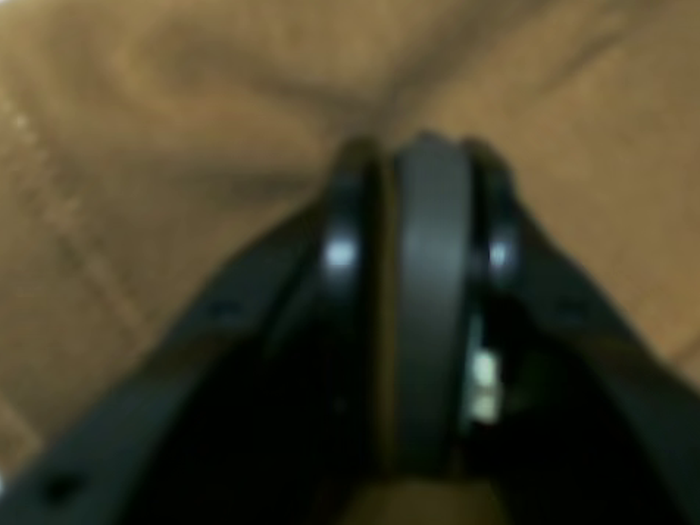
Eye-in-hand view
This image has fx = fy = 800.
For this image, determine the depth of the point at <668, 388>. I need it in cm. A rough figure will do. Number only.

7

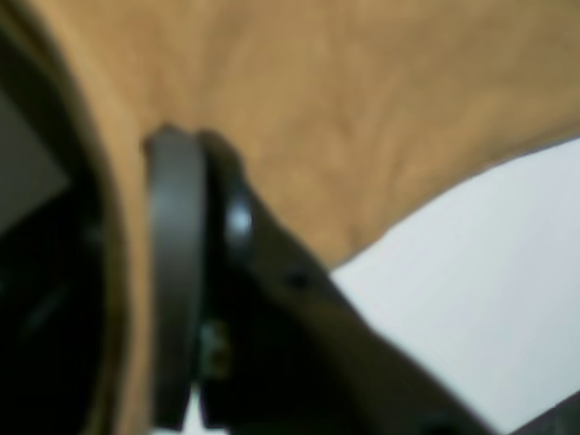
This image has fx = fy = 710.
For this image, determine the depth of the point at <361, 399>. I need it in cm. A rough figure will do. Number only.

7

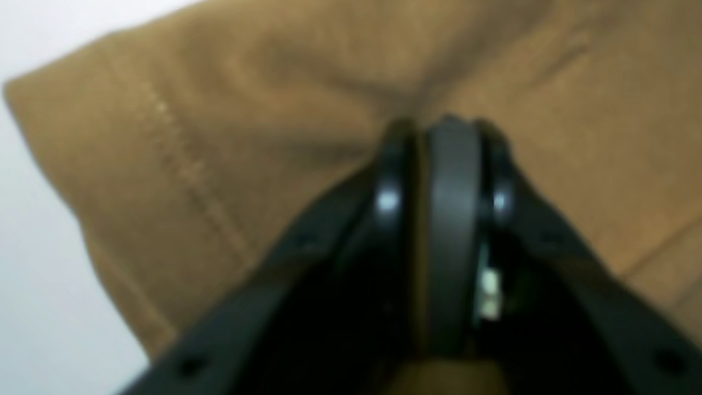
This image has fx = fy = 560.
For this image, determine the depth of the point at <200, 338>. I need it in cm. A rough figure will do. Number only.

7

